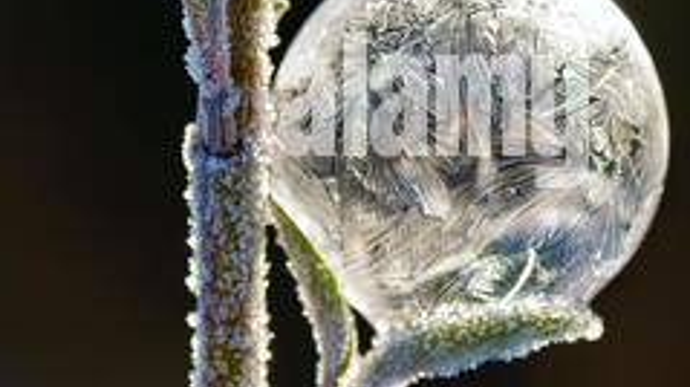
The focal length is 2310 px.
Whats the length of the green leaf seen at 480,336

0.015 metres

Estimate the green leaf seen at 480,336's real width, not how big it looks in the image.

0.003 metres

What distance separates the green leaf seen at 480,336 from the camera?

0.152 metres

